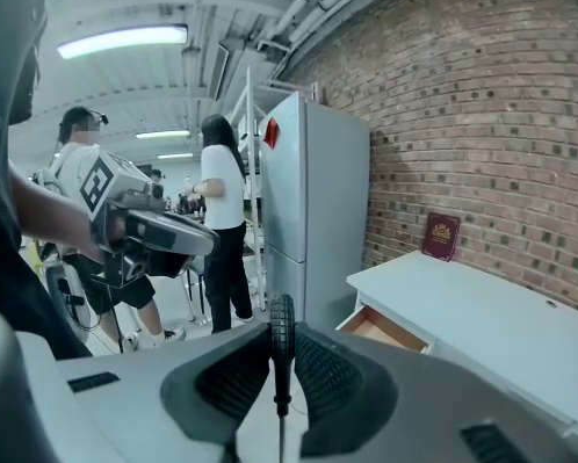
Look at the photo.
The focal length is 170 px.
point x=385, y=334 depth estimate - 59 cm
farthest of point x=390, y=223 and point x=243, y=286 - point x=243, y=286
extra depth of point x=323, y=283 over point x=308, y=388 - 96 cm
depth at point x=267, y=189 - 112 cm
